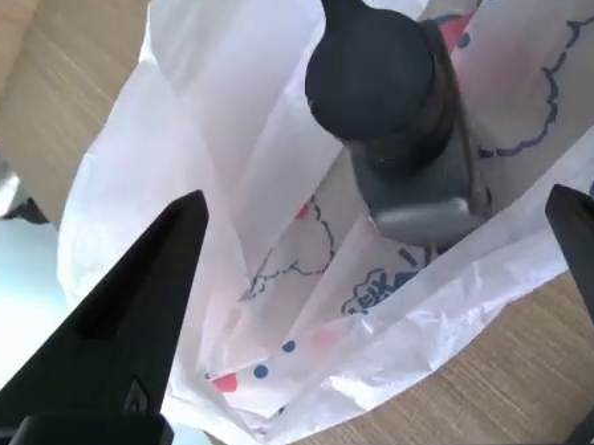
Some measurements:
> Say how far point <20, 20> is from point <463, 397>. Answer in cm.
It's about 51.4 cm.
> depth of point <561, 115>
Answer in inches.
I'd estimate 6.8 in.
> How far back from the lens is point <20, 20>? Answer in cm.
Looks like 45.0 cm.
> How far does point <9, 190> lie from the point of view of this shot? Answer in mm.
Roughly 1472 mm.
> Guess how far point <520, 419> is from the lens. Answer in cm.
17.4 cm from the camera.
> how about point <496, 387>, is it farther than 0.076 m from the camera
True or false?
true
